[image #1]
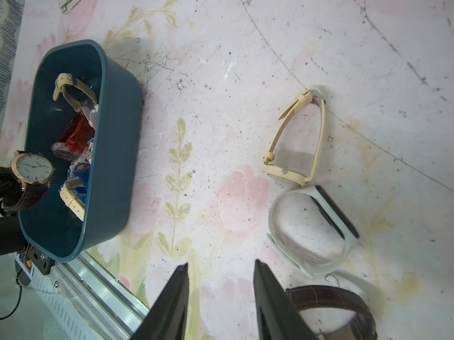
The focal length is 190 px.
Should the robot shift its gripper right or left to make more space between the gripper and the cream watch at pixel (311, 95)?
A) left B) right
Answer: A
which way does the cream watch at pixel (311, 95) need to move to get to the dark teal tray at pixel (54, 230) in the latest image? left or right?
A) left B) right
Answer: A
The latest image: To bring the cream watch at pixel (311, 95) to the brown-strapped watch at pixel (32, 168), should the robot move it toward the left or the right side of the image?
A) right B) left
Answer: B
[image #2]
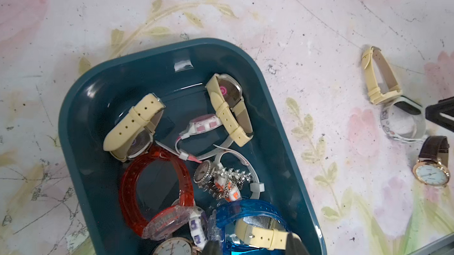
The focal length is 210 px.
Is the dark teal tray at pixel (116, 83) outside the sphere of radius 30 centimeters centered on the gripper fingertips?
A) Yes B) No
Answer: B
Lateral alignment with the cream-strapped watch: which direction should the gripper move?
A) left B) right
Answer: B
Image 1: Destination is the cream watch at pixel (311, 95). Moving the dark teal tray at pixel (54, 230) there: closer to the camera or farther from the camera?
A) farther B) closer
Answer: B
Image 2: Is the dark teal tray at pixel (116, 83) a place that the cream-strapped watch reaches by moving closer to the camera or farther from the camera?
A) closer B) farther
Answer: A
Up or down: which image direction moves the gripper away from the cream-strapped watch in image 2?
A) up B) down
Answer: B
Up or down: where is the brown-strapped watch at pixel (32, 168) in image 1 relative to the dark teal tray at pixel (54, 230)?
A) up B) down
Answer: A
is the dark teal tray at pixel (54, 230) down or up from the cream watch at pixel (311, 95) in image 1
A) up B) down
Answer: B
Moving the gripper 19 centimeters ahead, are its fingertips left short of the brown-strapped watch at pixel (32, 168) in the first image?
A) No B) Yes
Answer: A
